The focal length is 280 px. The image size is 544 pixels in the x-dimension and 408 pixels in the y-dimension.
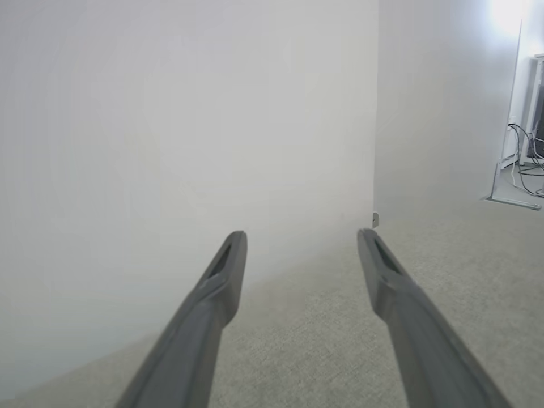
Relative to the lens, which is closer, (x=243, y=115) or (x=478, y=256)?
(x=478, y=256)

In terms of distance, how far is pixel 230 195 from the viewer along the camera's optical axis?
0.44 m

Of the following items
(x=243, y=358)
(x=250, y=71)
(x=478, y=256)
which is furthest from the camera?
(x=250, y=71)

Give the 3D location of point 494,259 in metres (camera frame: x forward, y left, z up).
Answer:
(0.291, -0.250, -0.063)

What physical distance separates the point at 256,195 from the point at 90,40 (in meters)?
0.28

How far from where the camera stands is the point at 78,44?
28.8 centimetres

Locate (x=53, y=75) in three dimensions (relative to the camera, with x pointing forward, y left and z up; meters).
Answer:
(0.287, 0.214, 0.126)

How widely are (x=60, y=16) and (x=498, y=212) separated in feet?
1.98

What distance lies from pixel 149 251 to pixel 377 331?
1.001ft

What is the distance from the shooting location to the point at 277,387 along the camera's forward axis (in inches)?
7.80

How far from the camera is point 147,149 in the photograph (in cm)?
36.0

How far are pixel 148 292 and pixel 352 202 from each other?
412 mm

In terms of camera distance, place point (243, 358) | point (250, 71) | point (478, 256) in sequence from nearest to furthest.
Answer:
point (243, 358) < point (478, 256) < point (250, 71)

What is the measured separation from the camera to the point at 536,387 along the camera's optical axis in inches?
6.24

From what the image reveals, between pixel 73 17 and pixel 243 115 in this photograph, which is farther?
pixel 243 115

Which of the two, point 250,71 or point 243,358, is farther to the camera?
point 250,71

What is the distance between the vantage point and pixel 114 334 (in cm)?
39.5

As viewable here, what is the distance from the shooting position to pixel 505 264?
279 mm

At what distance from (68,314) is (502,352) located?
0.45 meters

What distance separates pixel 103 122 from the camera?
0.33m

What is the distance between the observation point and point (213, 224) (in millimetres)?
437

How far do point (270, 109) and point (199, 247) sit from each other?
0.770 feet

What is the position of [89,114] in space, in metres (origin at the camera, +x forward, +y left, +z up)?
(0.318, 0.196, 0.096)
